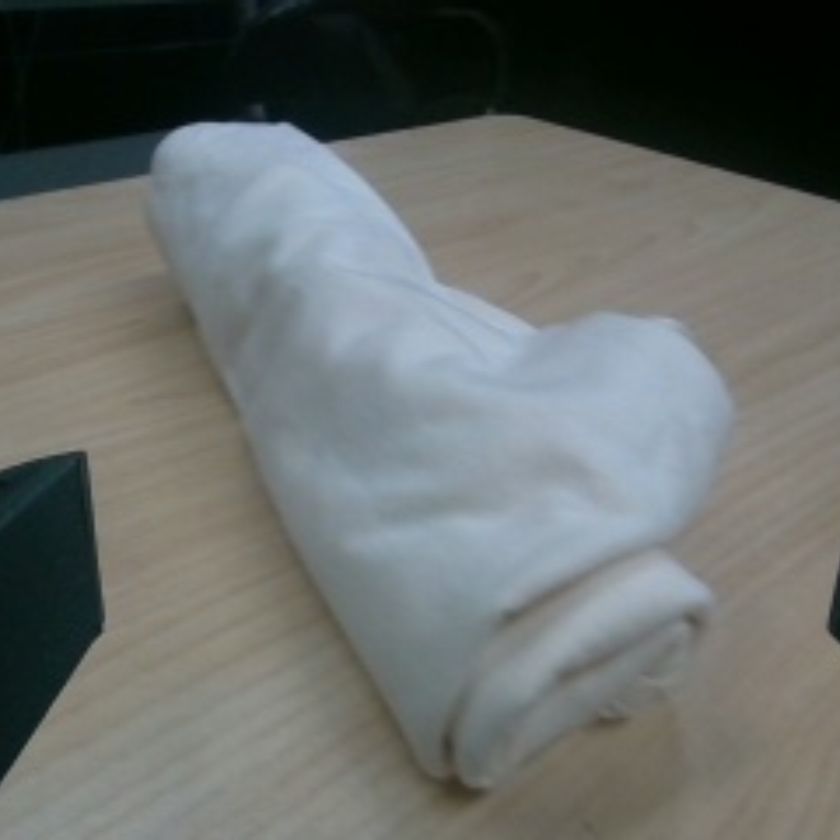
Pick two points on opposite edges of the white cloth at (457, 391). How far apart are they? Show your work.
True size ≈ 9.1 cm
Edges: (270, 492), (600, 315)
Apparent size = √((600 - 270)² + (492 - 315)²) = 374 px
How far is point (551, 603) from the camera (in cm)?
13.2
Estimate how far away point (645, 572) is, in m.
0.135
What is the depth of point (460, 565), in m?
0.138
